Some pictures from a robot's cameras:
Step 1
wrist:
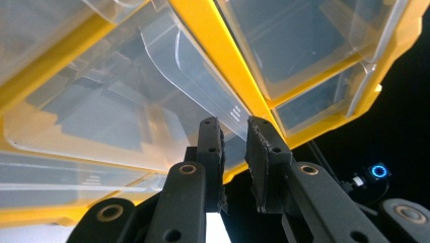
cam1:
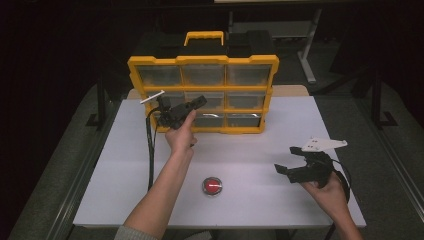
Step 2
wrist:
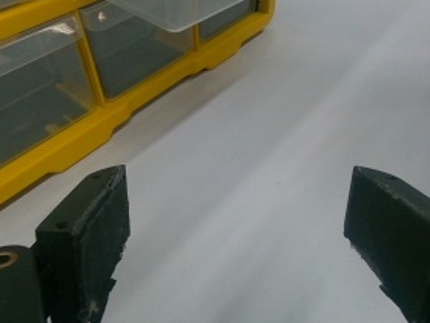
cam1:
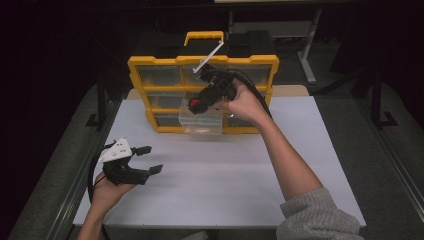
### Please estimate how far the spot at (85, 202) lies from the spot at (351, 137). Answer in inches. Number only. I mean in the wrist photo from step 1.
93.6

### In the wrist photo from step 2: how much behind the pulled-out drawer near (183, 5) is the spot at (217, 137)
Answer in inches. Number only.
4.9

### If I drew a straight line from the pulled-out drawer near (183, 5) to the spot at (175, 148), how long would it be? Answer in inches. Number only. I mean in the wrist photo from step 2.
5.4

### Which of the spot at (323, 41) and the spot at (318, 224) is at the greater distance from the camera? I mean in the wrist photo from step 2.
spot at (323, 41)

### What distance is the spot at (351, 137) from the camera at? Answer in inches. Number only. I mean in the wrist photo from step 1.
82.7

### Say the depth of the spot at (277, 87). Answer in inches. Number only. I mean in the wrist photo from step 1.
6.6

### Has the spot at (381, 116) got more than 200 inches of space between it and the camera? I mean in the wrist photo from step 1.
No

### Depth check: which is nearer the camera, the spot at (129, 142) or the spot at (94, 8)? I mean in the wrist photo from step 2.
spot at (94, 8)

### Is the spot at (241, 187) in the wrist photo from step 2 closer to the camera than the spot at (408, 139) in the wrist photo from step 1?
Yes

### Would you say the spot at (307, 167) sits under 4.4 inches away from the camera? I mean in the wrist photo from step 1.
Yes

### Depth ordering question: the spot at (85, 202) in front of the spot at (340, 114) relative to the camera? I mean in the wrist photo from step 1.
Yes

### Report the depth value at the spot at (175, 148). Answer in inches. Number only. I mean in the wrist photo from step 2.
11.4

